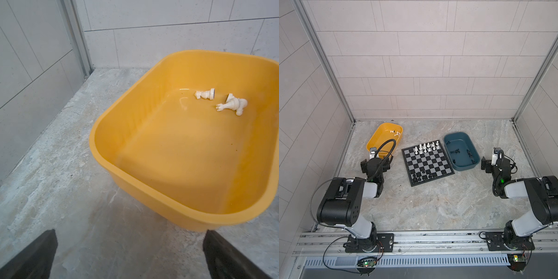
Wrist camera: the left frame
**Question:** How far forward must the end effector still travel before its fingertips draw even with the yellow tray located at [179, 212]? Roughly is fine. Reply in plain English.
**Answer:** 13 mm ahead.

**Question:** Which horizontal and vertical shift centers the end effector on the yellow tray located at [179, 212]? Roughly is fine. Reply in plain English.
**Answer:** The offset is 34 mm right and 6 mm up.

